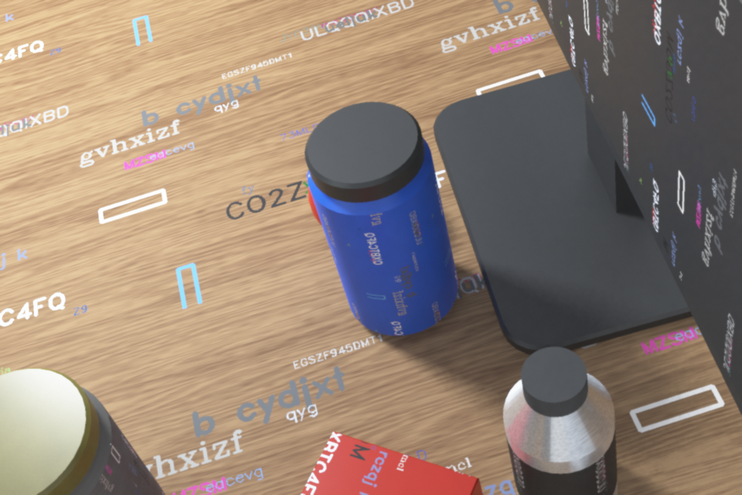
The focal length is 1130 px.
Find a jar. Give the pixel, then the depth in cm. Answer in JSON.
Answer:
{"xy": [382, 216], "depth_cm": 59.3}

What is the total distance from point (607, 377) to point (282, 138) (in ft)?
0.997

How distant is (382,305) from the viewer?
2.143ft

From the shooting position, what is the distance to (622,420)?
0.619 meters

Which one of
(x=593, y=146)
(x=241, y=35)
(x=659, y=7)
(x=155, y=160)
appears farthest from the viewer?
(x=241, y=35)

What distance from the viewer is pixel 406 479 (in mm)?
591

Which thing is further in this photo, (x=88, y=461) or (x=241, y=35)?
(x=241, y=35)

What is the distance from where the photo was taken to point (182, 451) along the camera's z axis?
0.660 m

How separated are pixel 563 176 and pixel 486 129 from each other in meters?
0.070

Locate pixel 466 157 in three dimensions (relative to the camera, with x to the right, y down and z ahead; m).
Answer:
(0.064, -0.060, 0.752)

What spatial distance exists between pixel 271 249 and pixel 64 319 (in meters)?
0.144

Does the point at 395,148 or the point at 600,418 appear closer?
the point at 600,418

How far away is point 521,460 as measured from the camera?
0.542 metres

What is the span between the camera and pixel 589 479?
1.780 feet

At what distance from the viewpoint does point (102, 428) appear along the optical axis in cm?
55.6

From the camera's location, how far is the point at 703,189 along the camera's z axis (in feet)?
1.528

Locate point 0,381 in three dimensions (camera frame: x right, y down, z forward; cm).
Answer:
(-18.6, 6.7, 56.6)

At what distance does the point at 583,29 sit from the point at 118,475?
334 mm
